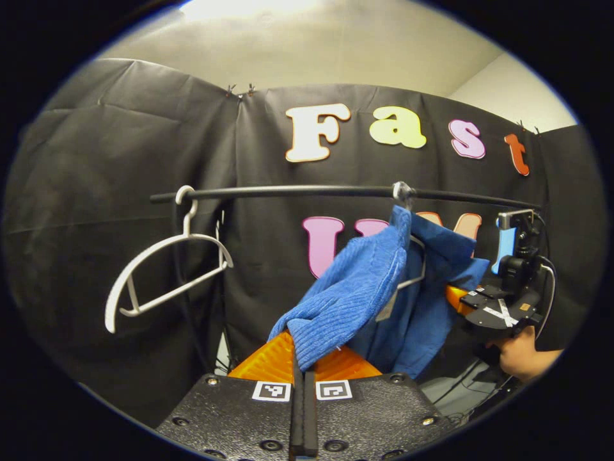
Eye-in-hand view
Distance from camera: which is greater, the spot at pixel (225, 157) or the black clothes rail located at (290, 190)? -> the spot at pixel (225, 157)
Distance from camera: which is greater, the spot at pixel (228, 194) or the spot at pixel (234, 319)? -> the spot at pixel (234, 319)
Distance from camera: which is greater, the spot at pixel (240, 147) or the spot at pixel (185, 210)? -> the spot at pixel (240, 147)
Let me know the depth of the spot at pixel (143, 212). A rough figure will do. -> 17 in
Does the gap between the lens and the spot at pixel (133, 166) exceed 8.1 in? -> yes
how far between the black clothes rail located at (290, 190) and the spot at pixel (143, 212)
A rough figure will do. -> 18 in
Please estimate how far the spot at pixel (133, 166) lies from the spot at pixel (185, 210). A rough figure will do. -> 14 in
